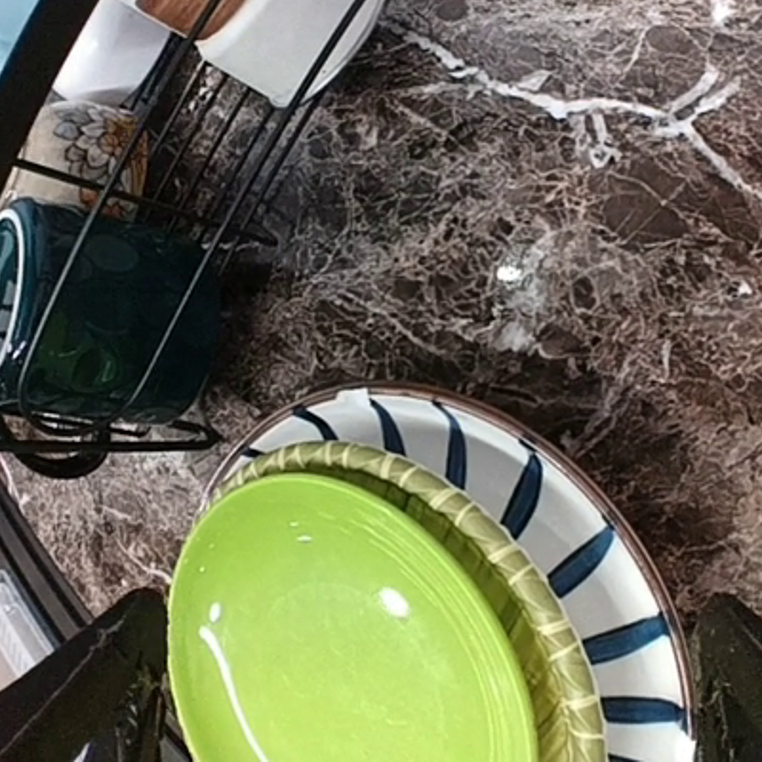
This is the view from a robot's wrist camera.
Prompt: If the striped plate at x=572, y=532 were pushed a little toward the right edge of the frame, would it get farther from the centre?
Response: yes

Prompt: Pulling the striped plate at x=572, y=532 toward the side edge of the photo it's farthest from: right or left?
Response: left

